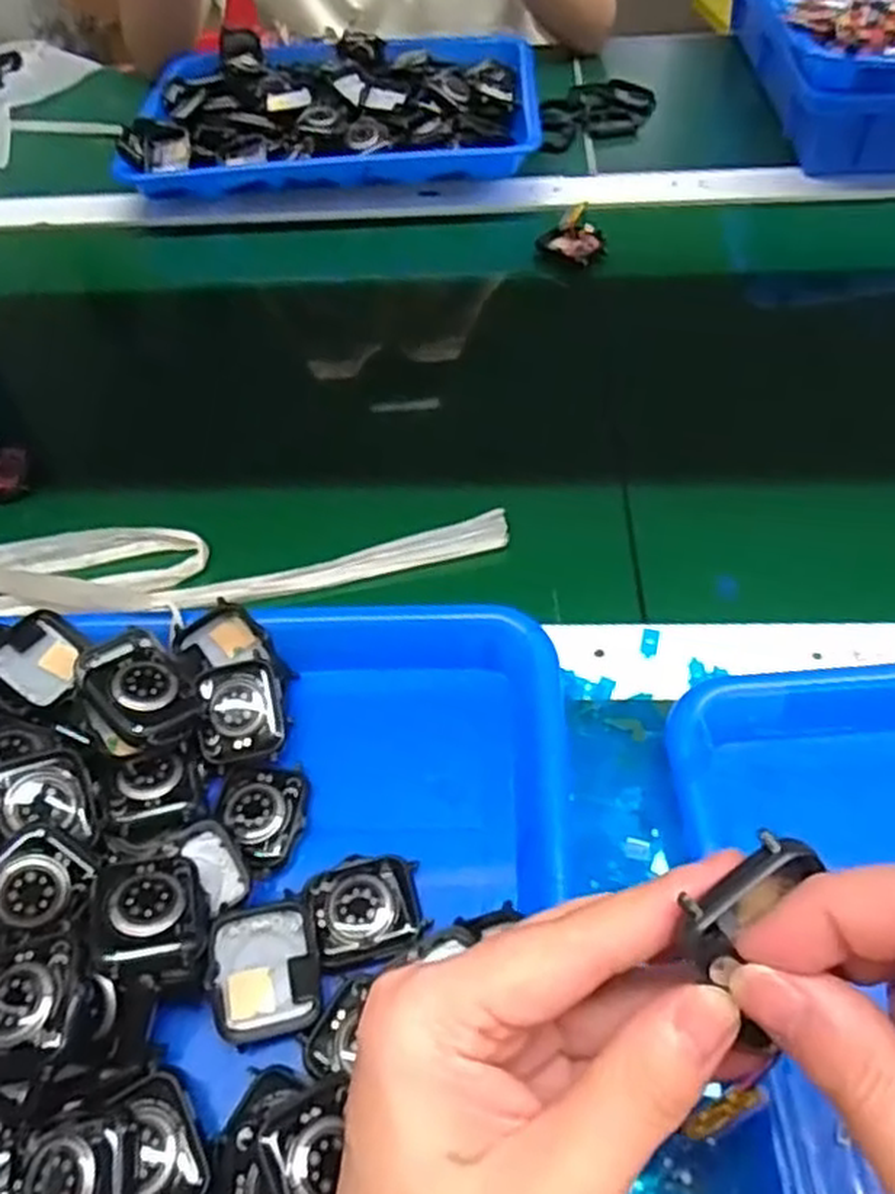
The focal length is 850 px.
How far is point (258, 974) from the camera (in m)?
0.301
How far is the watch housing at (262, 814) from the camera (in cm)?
34.3
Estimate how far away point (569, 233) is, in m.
0.591
